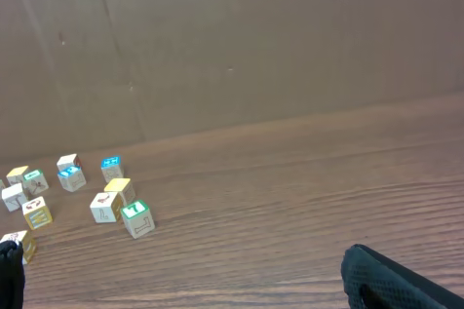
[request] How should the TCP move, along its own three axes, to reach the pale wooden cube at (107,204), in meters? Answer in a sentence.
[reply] The hand-frame displacement from the fingertips to the pale wooden cube at (107,204) is 0.113 m to the left, 0.173 m down and 0.272 m forward.
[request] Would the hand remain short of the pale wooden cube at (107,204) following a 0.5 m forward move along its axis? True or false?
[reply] False
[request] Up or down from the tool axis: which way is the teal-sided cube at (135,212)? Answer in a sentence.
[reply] To aim directly at the teal-sided cube at (135,212), the end effector must shift, in its own frame, down.
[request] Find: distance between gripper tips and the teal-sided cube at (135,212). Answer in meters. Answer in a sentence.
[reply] The teal-sided cube at (135,212) sits 0.300 m from the gripper's fingertips.
